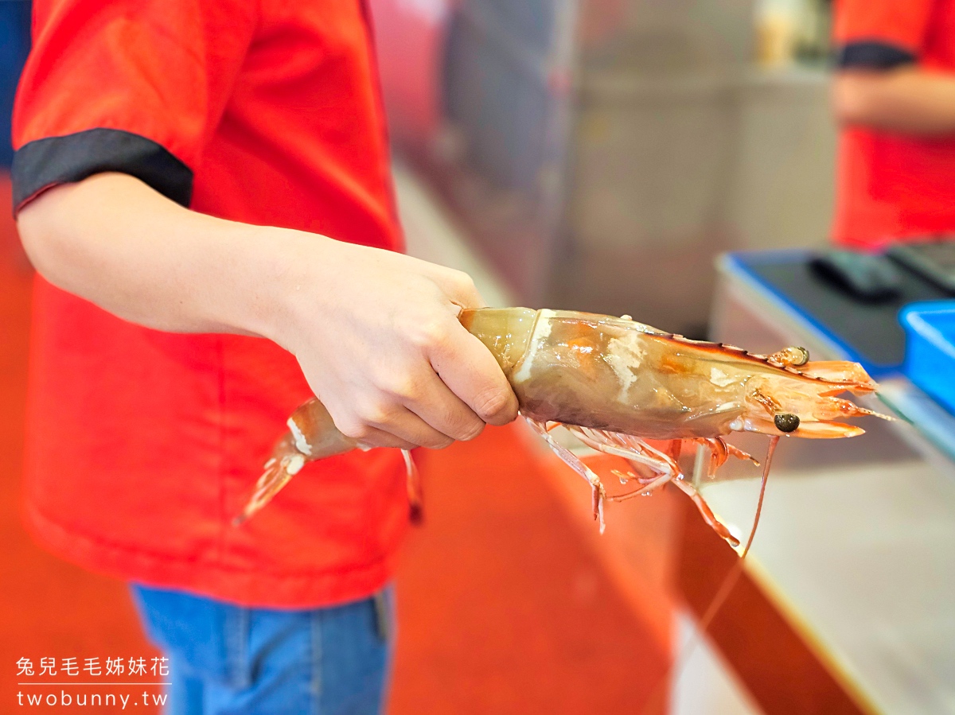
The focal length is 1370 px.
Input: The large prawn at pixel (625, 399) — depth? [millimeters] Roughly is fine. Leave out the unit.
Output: 584
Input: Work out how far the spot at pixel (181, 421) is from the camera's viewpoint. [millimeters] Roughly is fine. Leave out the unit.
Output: 707
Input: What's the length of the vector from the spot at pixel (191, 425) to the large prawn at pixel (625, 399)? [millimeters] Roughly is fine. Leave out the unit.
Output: 245
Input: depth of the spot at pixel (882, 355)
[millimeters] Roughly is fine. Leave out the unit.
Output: 763
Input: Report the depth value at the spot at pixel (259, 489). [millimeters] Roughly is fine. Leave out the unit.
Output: 705
